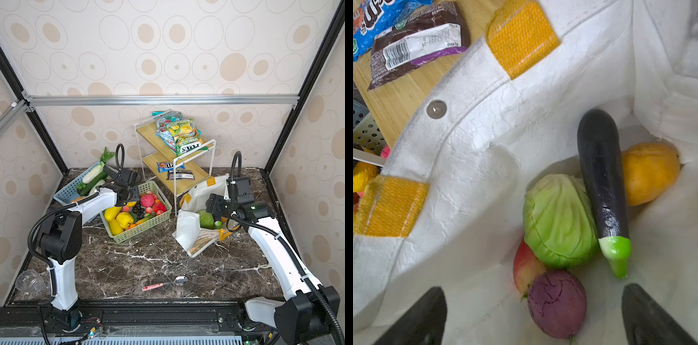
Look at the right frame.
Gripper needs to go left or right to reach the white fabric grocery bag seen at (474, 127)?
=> left
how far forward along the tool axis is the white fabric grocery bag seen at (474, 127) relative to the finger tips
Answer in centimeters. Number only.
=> 11.6
